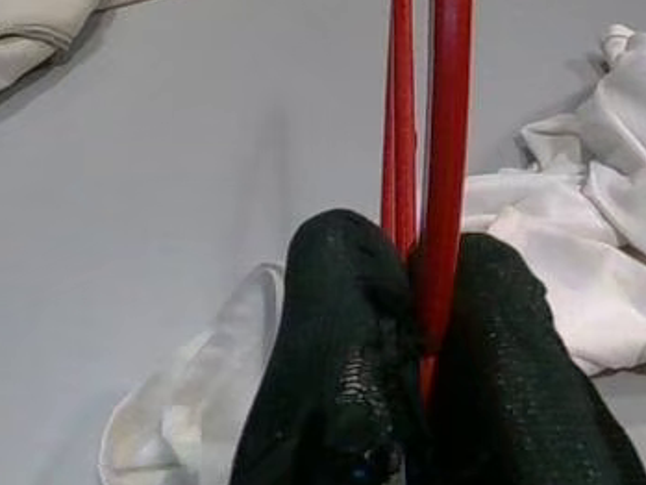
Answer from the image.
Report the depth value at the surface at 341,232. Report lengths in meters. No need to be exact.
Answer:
0.08
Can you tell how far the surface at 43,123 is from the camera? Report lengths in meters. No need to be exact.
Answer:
0.40
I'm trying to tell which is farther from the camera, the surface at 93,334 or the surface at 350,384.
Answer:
surface at 93,334
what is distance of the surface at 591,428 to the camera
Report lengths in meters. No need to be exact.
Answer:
0.06
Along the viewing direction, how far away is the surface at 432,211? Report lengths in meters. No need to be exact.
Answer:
0.07
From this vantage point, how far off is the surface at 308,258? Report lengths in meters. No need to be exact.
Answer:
0.08
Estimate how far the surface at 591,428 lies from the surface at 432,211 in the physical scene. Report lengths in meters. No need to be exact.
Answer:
0.02
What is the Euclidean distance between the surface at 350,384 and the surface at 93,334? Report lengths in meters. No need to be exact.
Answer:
0.23
